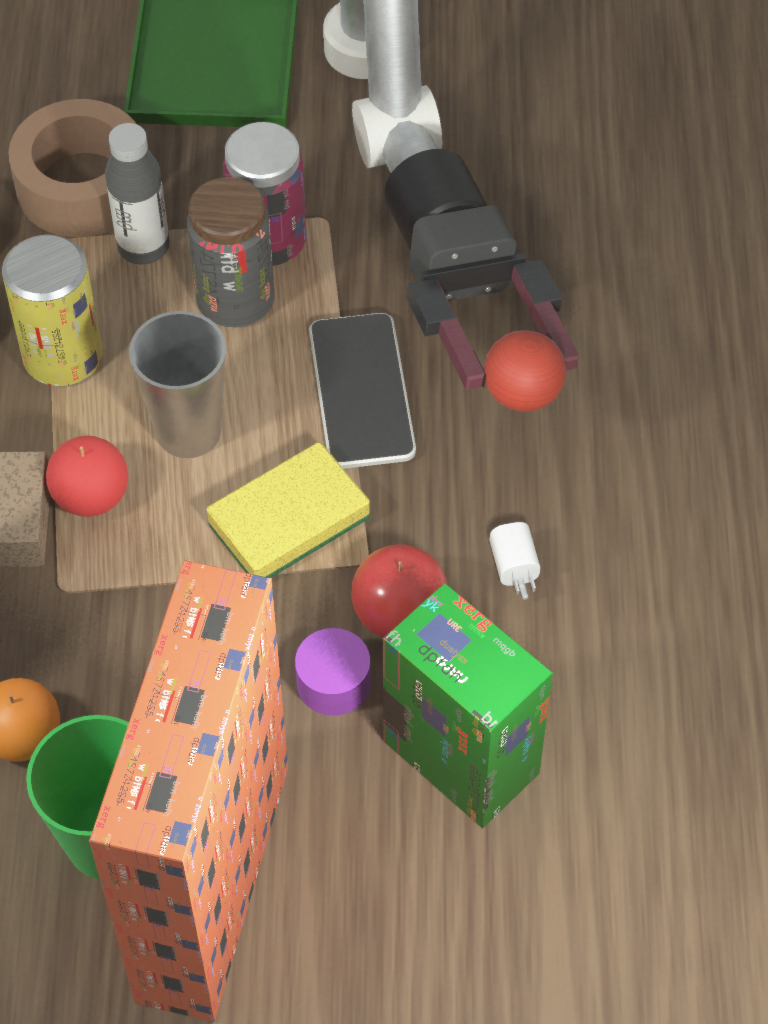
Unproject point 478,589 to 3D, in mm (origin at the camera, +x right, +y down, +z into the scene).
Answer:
(73, 60, 1714)

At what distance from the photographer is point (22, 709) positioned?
1598 mm

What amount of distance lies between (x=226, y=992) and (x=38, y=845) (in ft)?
0.585

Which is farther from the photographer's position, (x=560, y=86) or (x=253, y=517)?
(x=560, y=86)

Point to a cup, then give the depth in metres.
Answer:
(181, 362), 1.758 metres

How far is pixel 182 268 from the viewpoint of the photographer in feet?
6.165

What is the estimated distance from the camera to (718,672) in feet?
5.496

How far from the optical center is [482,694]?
1487 mm

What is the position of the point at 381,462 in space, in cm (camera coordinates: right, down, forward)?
(-0.2, -4.0, 176.9)

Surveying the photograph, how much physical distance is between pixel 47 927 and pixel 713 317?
74.4 cm

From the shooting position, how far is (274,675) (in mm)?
1487

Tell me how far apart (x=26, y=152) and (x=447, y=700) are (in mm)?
681

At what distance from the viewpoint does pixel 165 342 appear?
173.5 centimetres

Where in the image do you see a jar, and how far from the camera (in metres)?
[231, 252], 1.756 metres

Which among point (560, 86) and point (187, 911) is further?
point (560, 86)

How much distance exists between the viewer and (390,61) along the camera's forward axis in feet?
5.983

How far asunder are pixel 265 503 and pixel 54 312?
22.2 cm

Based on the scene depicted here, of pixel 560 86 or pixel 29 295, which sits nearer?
pixel 29 295

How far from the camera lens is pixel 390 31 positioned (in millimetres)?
1808
